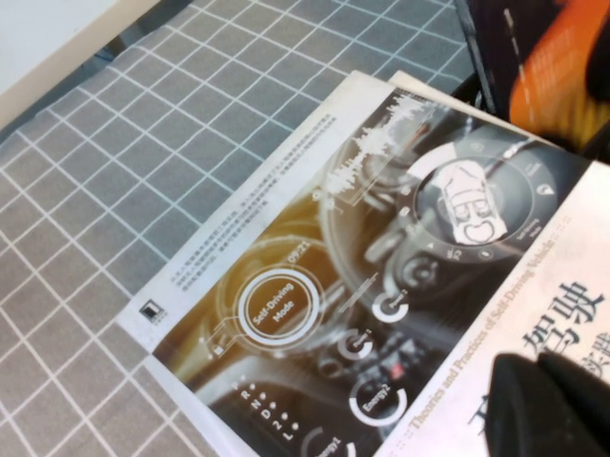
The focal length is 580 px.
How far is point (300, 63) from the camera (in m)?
0.550
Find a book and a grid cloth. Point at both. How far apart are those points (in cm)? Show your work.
Book: at (412, 240), depth ≈ 26.3 cm
Grid cloth: at (117, 171), depth ≈ 52.8 cm
Difference in the image plane ≈ 22.7 cm
Depth difference = 52.8 - 26.3 = 26.5 cm
Distance = √(difference in the image plane² + depth difference²) = √(22.7² + 26.5²) = 34.9 cm
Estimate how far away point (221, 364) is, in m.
0.252
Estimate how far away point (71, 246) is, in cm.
48.8
